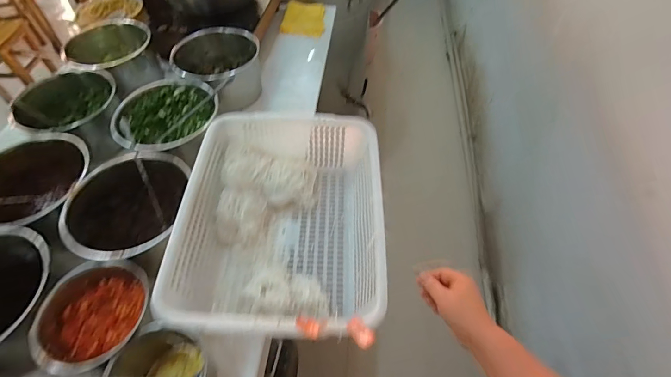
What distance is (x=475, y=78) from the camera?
2006mm

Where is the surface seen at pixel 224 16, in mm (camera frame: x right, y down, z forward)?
(-355, -552, 1113)

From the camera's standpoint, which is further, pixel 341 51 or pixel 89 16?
pixel 341 51

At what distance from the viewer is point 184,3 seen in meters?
1.060

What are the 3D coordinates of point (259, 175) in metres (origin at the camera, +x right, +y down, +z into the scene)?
(-0.155, -0.027, 0.708)

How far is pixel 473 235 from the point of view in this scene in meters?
1.595

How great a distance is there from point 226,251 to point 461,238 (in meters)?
1.260

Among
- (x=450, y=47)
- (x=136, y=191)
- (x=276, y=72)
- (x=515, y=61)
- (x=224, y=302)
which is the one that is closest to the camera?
(x=224, y=302)

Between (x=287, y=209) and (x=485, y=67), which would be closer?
(x=287, y=209)

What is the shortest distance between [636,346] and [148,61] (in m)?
1.329

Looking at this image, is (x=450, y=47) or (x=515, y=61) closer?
(x=515, y=61)

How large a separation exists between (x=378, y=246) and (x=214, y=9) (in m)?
0.950

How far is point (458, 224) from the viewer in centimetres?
169.8

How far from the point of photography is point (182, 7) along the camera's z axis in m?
1.074

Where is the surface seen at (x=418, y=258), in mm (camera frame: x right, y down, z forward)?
(410, 350, 1723)

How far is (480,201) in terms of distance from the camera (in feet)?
5.463

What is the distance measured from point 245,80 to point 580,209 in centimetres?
92.1

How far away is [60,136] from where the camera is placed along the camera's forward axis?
0.708 metres

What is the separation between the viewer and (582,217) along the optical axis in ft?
2.813

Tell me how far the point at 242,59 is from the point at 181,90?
242 mm

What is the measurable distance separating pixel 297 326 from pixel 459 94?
80.40 inches

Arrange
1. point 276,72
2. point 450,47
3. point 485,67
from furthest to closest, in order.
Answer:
point 450,47
point 485,67
point 276,72

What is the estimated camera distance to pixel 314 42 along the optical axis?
111.2cm
